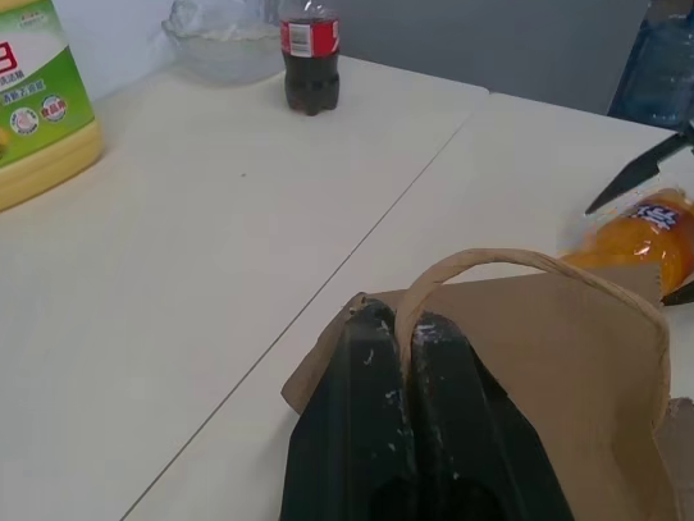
[request] Of the spot at 328,242 and the spot at 306,97, which lies nearer to the camera?
[reply] spot at 328,242
[request] How far away does the spot at 154,488 sit from the point where this was shot, in inches?
[reply] 10.2
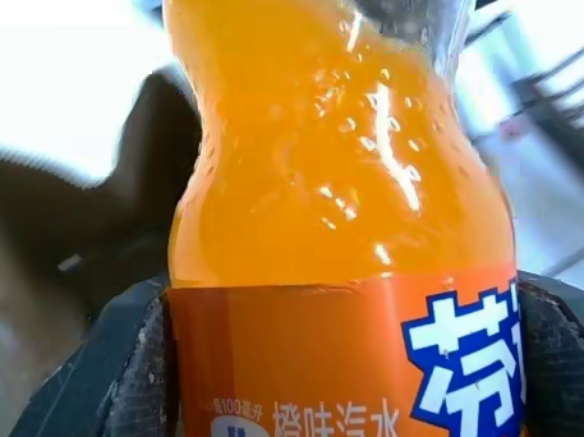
[request] How far away does the spot at 308,317 sit from the point where this was shot, in inches?
[reply] 2.6
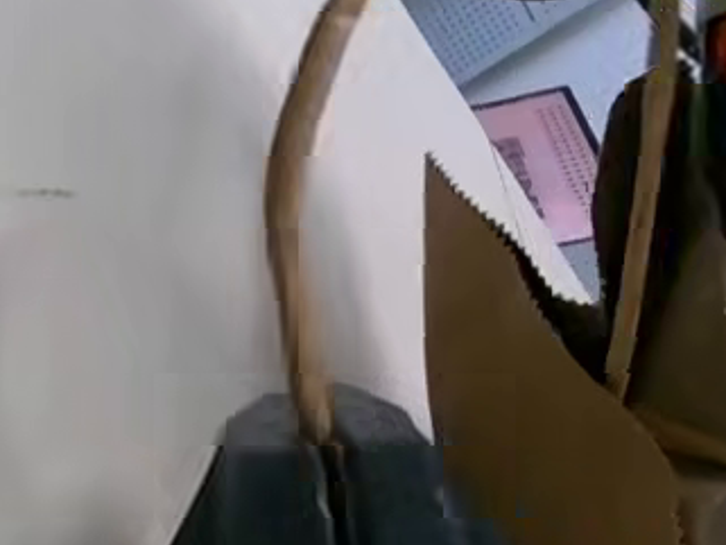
[request] How far away does the spot at 59,455 sit from the point where this was shot, in inches?
[reply] 4.2
